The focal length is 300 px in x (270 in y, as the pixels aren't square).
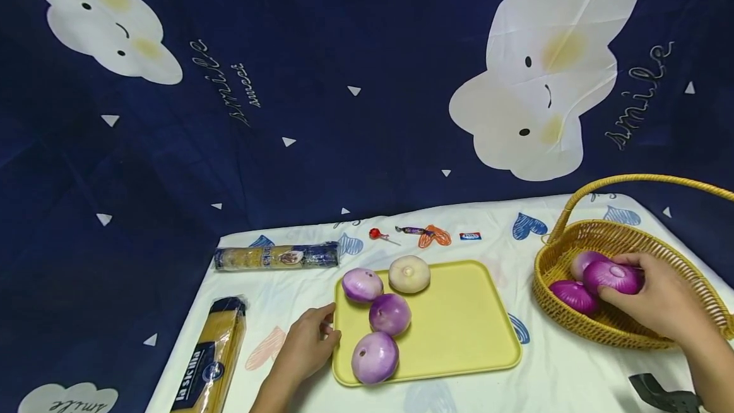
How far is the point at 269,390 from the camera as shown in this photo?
38.6 cm

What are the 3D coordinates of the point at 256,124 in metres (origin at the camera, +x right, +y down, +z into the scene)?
(-0.194, -0.161, 0.540)

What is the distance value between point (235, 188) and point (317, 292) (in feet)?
0.991

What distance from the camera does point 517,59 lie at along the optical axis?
0.459m

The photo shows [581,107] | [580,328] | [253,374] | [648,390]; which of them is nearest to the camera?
[648,390]

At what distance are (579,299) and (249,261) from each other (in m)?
0.618

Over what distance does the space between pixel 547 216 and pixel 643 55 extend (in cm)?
35.9

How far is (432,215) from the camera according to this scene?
0.718 meters

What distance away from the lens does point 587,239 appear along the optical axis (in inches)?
22.48

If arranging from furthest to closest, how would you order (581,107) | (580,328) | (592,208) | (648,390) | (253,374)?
(592,208)
(581,107)
(253,374)
(580,328)
(648,390)

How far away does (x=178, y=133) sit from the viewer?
1.808 feet

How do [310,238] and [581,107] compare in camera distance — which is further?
[310,238]

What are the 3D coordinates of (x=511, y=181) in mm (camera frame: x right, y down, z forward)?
(337, -63, 672)

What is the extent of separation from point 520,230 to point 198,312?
69.2cm

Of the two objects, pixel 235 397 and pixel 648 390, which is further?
pixel 235 397

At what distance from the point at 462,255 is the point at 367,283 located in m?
0.221

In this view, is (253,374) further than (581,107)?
No

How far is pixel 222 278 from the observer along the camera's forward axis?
645mm

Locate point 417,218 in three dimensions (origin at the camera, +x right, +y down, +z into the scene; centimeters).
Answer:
(12.4, 3.3, 71.7)

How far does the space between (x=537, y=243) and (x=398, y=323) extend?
0.363m

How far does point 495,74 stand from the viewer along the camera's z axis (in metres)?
0.459

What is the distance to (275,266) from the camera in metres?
0.630

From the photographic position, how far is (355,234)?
0.693 metres
